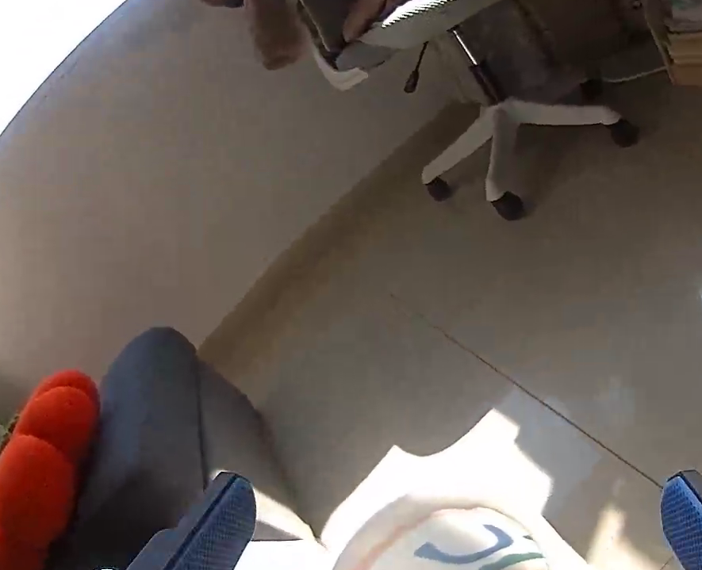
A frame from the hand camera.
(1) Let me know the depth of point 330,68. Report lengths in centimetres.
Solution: Roughly 113.1 cm.
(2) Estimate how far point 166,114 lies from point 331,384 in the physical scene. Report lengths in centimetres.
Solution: My estimate is 93.6 cm.
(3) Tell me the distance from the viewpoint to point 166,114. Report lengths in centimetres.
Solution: I'd say 133.3 cm.
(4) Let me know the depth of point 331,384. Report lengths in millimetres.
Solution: Roughly 1045 mm from the viewpoint.
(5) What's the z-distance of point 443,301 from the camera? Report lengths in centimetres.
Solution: Roughly 97.6 cm.
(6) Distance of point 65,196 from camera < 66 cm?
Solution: no
